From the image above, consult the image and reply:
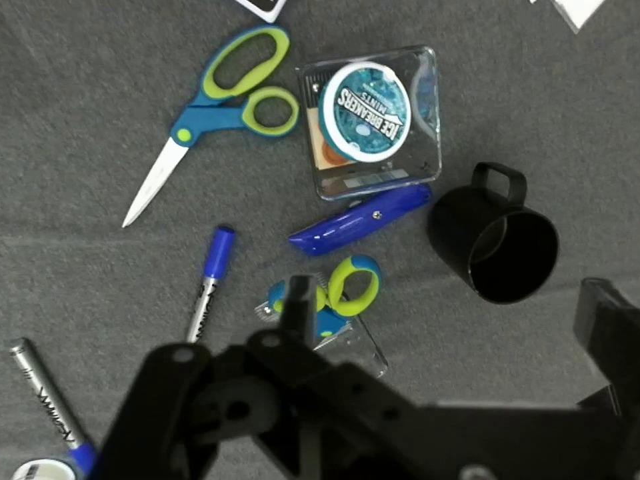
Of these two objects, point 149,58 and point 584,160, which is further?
point 584,160

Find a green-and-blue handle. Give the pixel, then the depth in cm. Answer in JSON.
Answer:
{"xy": [350, 307], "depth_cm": 38.7}

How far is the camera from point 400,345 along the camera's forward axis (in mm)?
529

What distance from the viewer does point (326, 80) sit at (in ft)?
1.241

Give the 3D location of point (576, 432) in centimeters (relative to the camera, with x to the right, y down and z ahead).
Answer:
(4.7, 3.5, 8.6)

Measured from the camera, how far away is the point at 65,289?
1.451 ft

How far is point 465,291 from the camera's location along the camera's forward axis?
1.699 ft

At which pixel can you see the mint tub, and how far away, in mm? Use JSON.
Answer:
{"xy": [367, 113], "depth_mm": 381}

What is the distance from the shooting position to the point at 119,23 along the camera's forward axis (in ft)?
1.235

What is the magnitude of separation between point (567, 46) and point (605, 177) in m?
0.147

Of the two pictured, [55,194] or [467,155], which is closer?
[55,194]

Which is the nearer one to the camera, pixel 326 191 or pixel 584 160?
pixel 326 191

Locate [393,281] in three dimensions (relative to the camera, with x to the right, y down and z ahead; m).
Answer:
(0.076, 0.042, 0.497)

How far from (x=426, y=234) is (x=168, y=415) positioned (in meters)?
0.417

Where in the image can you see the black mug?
(493, 236)

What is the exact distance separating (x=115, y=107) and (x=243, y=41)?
0.366 ft

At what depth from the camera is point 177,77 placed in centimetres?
39.5

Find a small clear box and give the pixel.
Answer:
(360, 354)

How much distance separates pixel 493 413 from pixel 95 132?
391 millimetres

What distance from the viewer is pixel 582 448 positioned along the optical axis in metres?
0.082

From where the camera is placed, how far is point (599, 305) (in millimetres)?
141
